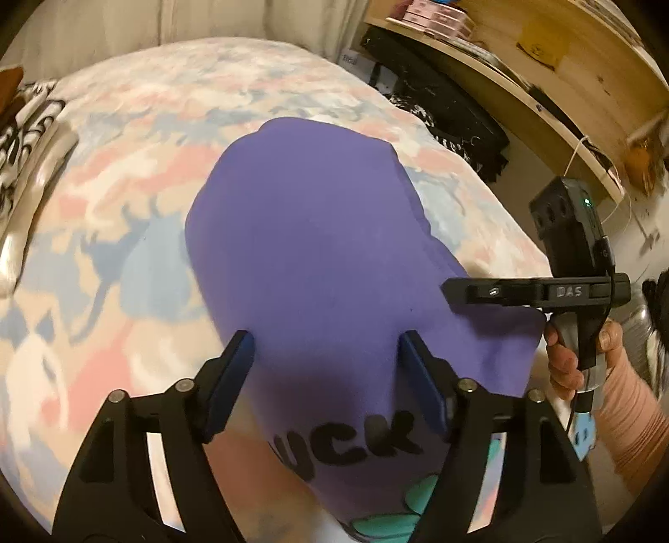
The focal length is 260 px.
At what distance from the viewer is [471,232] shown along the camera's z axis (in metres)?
0.401

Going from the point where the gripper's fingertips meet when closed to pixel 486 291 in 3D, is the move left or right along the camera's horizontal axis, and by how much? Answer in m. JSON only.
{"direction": "right", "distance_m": 0.085}

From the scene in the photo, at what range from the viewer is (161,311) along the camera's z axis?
0.676 feet

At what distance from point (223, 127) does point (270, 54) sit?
597mm

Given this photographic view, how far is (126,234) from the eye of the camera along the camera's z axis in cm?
22.9

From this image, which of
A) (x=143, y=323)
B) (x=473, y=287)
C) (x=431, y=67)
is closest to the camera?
(x=473, y=287)

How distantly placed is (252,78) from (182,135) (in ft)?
1.057

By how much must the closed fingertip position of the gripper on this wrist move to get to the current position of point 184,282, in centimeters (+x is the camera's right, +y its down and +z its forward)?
(-14.7, -1.8, 9.9)

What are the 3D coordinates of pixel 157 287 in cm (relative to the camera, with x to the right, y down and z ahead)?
(-17.3, 2.2, 21.6)

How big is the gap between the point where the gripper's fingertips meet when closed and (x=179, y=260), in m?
0.196

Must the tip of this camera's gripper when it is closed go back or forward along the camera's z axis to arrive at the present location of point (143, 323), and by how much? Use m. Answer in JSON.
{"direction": "forward", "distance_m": 0.062}

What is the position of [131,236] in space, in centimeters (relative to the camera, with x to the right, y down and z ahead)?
(-22.8, -3.4, 23.0)

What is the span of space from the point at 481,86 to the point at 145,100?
4.052 feet

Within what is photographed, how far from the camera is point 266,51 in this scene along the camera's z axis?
2.252ft

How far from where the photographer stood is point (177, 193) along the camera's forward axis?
277mm

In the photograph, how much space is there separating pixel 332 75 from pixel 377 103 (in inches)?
8.42

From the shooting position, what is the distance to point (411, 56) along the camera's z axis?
85.3 centimetres

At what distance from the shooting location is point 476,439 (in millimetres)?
50

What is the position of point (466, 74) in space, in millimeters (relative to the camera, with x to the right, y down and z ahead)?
(619, -868, 790)

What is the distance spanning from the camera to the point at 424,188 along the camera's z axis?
431 millimetres

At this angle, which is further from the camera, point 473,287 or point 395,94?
point 395,94

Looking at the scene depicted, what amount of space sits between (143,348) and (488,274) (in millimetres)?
467

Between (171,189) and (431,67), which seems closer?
(171,189)

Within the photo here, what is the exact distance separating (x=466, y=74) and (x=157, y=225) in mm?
1283

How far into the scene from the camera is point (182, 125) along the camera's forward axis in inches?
13.44

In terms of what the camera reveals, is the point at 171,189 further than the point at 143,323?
Yes

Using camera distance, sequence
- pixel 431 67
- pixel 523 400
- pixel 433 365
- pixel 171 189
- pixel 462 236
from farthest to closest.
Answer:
pixel 431 67 > pixel 462 236 > pixel 171 189 > pixel 433 365 > pixel 523 400
